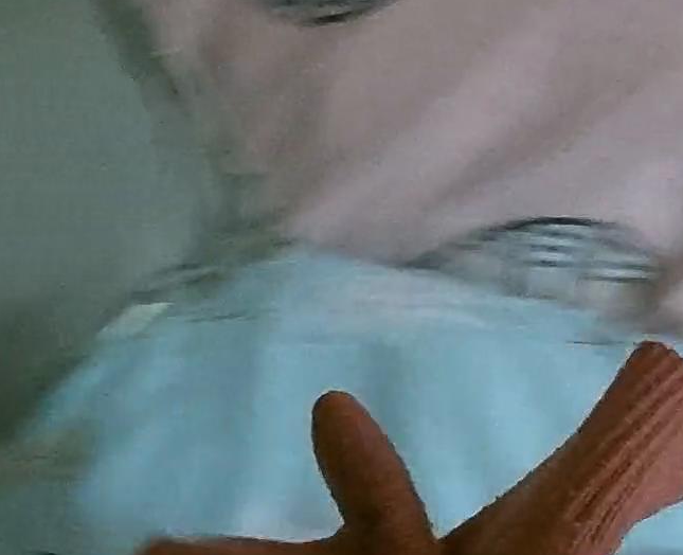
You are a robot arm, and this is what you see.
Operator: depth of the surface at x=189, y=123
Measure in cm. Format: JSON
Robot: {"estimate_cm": 41.0}
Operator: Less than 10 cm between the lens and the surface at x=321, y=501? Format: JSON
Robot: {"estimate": false}
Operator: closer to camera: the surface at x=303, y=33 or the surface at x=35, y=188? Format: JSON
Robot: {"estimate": "surface at x=35, y=188"}
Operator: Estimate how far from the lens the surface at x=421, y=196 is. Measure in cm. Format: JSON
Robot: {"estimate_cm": 40.4}
